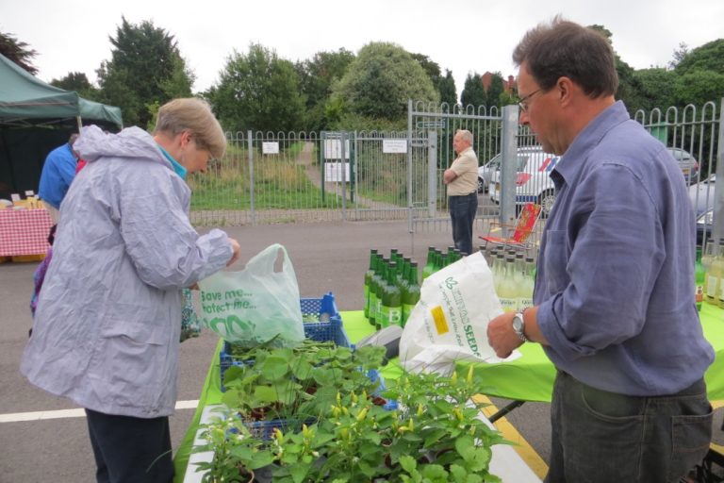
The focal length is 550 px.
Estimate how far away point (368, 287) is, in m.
2.664
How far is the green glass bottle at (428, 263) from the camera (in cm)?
273.2
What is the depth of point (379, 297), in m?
2.461
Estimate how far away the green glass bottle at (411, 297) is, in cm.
237.5
